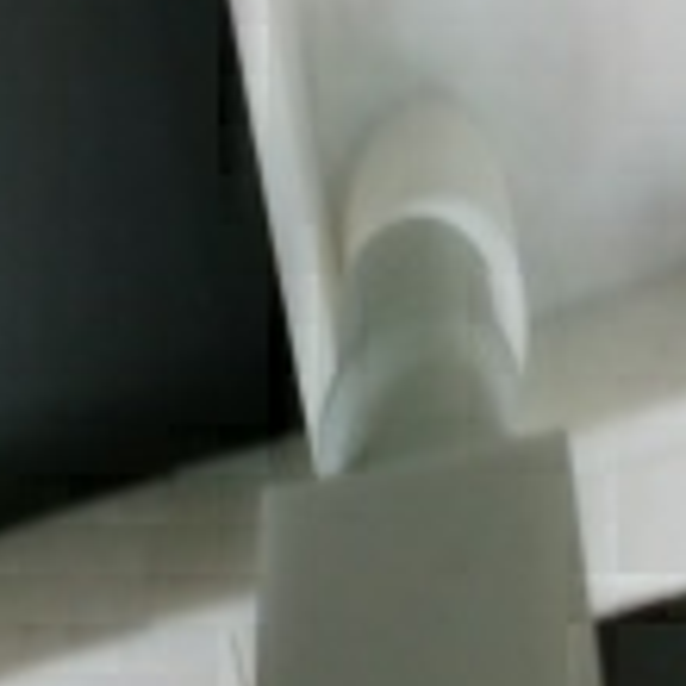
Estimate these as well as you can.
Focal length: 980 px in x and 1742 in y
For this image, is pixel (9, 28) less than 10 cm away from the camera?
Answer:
Nope.
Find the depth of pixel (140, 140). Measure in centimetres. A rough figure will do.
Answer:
20 cm.
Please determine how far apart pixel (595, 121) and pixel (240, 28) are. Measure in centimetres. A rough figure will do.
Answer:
7 cm.
